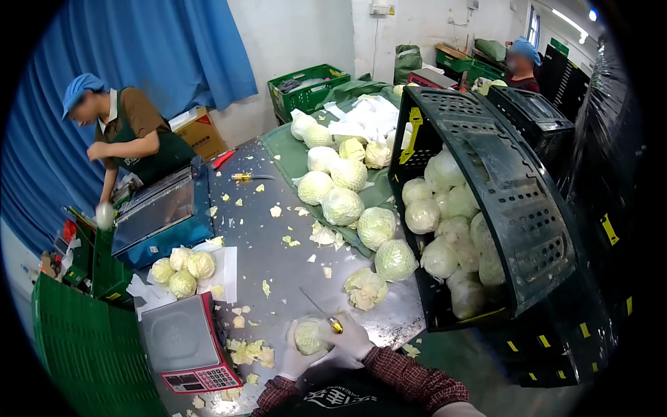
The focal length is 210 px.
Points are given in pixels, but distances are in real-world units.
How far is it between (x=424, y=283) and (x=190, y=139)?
1.646 metres

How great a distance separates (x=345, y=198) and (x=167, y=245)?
0.717 meters

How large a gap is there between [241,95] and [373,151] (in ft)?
4.127

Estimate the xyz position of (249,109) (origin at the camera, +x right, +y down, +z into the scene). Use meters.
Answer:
(-0.651, -0.789, 1.653)

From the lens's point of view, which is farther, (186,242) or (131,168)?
(131,168)

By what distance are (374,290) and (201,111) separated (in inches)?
62.48

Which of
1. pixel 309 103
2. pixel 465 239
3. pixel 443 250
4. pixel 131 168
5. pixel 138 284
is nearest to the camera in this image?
pixel 465 239

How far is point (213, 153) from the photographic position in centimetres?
151.3

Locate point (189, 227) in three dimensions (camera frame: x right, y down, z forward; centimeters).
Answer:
(-50.9, 10.2, 68.3)

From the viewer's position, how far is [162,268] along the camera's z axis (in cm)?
54.7

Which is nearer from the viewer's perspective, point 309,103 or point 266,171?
point 266,171

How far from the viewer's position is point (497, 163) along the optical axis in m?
0.319

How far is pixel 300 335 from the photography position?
423mm

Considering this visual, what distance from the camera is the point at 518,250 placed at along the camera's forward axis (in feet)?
0.731

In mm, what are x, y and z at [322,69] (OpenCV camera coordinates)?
(-22, -1191, 1696)

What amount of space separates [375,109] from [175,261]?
1043 mm

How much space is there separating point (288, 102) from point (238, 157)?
73.3 centimetres

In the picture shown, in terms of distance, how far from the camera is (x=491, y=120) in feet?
1.333

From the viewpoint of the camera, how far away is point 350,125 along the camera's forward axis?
80.4cm

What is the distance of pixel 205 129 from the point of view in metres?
1.350

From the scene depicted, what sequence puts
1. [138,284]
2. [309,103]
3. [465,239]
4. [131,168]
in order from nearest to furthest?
[465,239] < [138,284] < [131,168] < [309,103]

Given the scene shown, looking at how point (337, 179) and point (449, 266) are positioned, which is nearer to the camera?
point (449, 266)

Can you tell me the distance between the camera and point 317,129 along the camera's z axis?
0.877 meters
